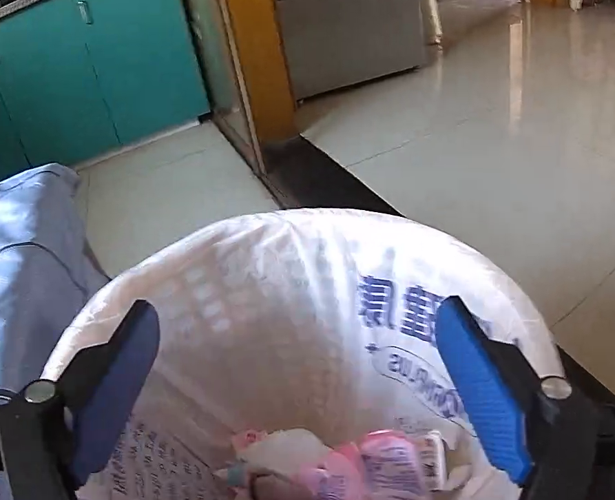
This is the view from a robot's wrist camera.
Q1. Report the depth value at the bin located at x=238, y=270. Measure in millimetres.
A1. About 318 mm.

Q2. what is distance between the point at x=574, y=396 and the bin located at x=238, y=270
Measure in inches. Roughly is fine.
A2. About 11 in, straight-line.

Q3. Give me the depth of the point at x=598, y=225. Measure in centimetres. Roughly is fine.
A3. It's about 90 cm away.

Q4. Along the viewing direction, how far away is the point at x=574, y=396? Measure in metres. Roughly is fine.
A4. The camera is 0.07 m from the point at x=574, y=396.

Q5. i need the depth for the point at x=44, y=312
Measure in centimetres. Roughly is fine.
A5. The point at x=44, y=312 sits about 28 cm away.

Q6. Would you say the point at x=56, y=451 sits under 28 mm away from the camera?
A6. No

